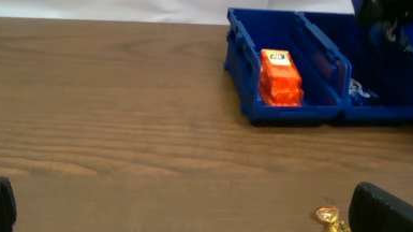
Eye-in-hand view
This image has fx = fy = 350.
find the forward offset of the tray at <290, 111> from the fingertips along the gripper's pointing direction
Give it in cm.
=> 25.3 cm
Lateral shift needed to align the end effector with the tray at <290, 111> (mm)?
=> right by 108 mm
